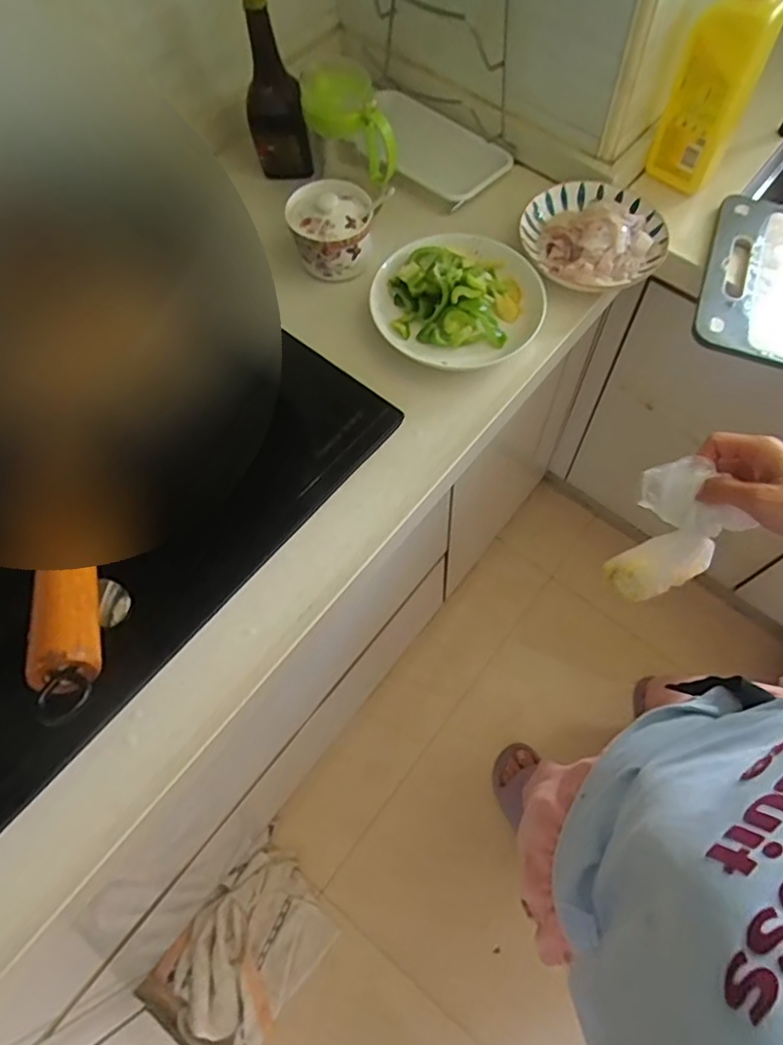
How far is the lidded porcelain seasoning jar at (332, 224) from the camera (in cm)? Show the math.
Opposite edges: (291, 194), (393, 194)
Actual size: about 12.1 cm
Apparent size = 393 - 291 = 102 px
Focal length: about 600 px
Distance from the camera = focal length * actual size / apparent size = 600 * 12.1 / 102 = 71.2 cm
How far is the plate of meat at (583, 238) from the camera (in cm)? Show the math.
Opposite edges: (518, 236), (668, 236)
Actual size: about 18.6 cm
Apparent size = 668 - 518 = 150 px
Distance from the camera = focal length * actual size / apparent size = 600 * 18.6 / 150 = 74.4 cm
